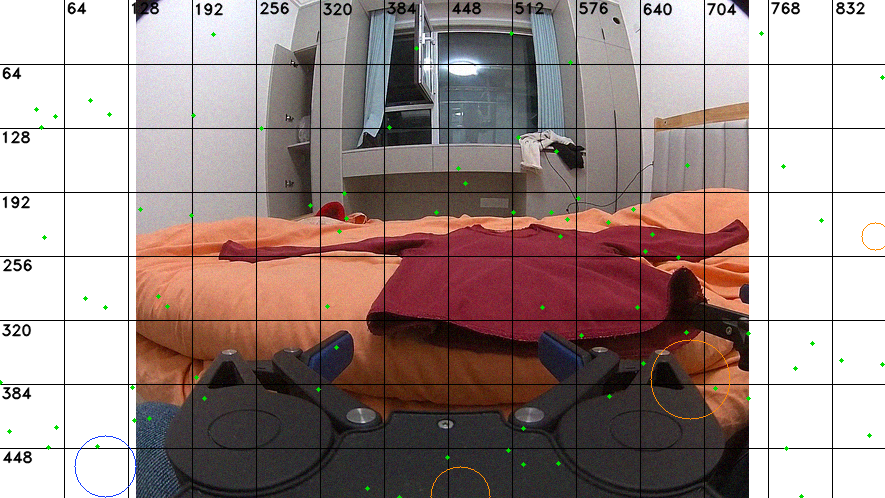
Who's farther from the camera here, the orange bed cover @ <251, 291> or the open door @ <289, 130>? open door
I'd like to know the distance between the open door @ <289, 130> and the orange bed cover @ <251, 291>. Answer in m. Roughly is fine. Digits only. 2.3
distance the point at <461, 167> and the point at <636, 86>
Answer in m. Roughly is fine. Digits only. 1.7
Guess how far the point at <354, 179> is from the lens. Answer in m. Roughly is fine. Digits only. 2.3
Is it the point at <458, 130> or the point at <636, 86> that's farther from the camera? point at <458, 130>
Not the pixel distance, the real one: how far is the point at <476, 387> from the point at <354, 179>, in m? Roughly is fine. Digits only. 2.3
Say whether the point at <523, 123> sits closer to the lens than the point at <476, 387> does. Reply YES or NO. NO
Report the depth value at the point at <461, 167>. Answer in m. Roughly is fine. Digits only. 2.0
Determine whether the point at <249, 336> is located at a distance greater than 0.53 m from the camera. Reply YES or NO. NO
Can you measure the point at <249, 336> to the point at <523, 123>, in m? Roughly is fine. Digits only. 2.9
